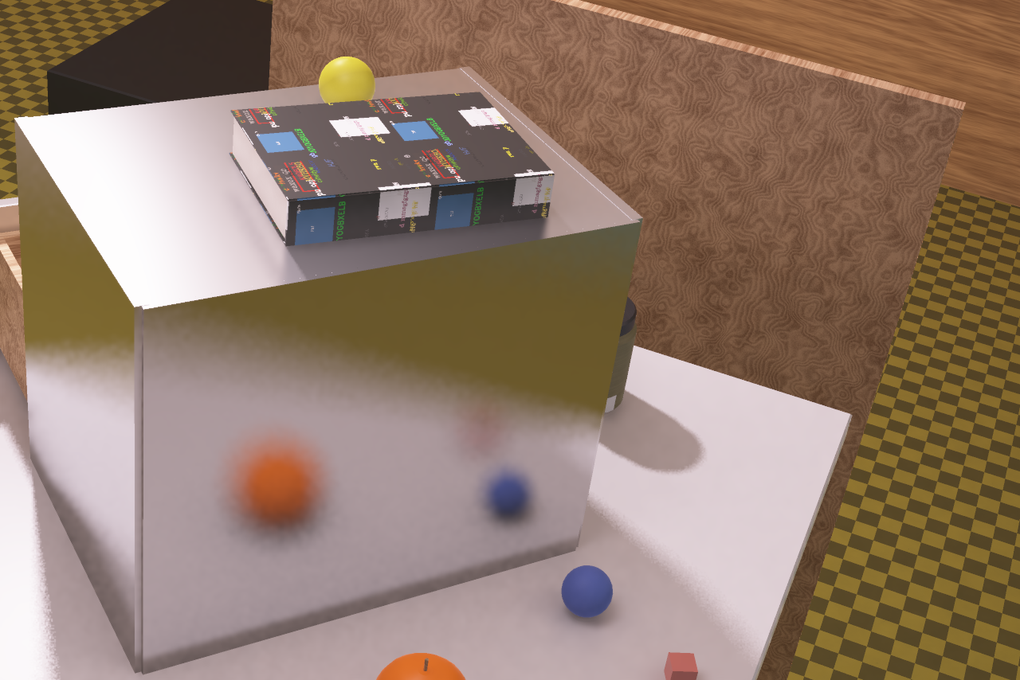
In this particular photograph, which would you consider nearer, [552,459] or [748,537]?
[552,459]

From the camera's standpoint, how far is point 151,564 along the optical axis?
1.084m

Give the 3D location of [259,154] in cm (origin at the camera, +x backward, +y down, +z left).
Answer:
(-107.9, -12.5, 16.8)

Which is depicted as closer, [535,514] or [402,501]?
[402,501]

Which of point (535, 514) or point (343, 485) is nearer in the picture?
point (343, 485)

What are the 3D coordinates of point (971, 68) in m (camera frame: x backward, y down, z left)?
(-3.912, -0.661, -1.126)

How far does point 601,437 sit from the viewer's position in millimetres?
1443

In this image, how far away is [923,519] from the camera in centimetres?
290.6

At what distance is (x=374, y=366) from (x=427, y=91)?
288 mm

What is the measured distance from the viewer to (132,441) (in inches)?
40.48

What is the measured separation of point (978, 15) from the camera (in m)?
3.845

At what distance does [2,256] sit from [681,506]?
61.1 cm

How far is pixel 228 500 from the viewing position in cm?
108.7

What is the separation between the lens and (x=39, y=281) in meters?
1.174

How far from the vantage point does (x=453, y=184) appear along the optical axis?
108.0 cm

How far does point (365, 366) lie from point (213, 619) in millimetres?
221

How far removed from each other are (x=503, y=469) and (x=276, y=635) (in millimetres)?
208

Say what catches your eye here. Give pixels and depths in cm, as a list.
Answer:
- ball (347, 80): 119.5 cm
- cube (680, 666): 118.5 cm
